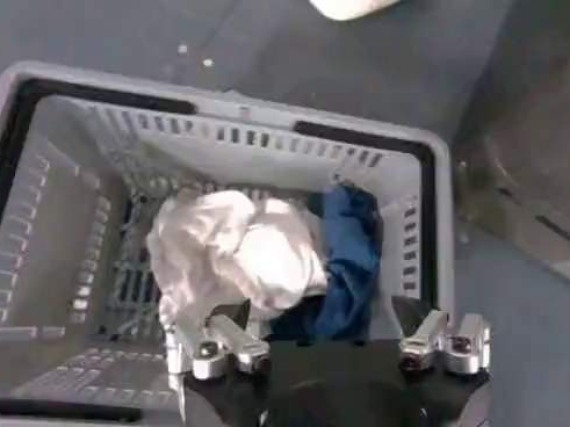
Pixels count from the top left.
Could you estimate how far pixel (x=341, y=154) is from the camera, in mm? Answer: 421 millimeters
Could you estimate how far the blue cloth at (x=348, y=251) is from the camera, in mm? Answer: 433 millimeters
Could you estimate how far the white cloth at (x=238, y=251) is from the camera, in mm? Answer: 427 millimeters
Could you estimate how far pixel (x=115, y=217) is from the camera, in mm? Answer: 517 millimeters
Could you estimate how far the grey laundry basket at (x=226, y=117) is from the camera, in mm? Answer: 391 millimeters
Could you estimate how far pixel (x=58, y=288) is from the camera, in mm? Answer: 434 millimeters
